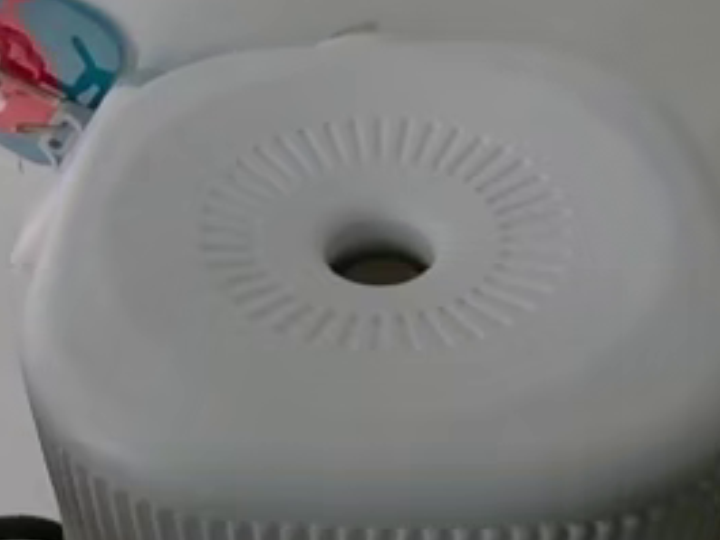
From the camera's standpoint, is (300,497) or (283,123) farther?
(283,123)

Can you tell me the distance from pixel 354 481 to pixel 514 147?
0.035 meters

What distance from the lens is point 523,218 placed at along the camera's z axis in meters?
0.086

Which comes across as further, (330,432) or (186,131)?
(186,131)

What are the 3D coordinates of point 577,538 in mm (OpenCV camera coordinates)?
(14, 17, 72)

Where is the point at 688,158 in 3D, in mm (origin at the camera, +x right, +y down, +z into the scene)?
(27, -9, 92)

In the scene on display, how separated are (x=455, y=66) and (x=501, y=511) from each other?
0.044m

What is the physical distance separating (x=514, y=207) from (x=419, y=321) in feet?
0.047

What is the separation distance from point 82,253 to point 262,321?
16 millimetres

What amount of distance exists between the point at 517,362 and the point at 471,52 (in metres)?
0.035

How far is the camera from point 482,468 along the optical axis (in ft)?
0.229

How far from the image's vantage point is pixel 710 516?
78 mm

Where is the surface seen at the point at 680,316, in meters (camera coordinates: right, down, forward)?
(0.022, 0.003, 0.078)

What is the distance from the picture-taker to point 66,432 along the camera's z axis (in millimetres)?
73

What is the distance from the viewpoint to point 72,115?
0.318 m

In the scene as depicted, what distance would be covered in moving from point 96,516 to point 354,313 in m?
0.024

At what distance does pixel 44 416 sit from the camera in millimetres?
76

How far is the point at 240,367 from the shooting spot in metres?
0.074

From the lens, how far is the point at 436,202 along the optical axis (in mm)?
88

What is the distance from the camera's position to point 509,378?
74 millimetres

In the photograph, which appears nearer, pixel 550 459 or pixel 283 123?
pixel 550 459
